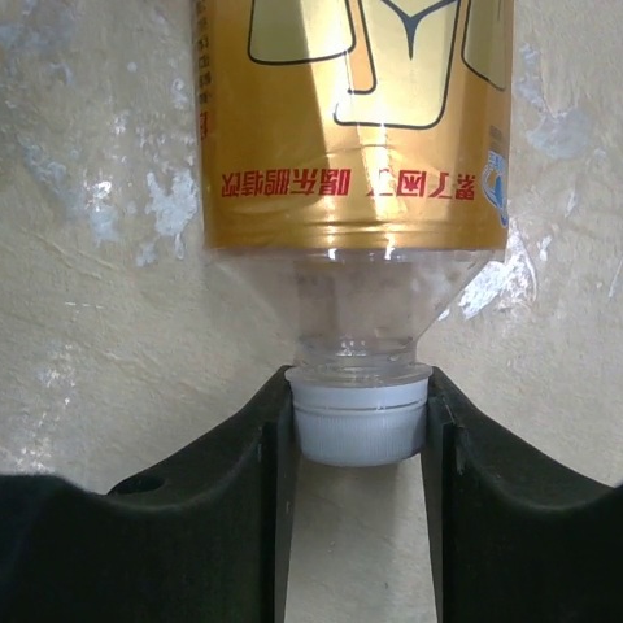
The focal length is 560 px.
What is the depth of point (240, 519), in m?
0.082
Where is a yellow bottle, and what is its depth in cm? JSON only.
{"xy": [353, 94], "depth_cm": 10.2}
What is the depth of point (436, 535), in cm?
12.8
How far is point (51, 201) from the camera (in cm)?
14.6
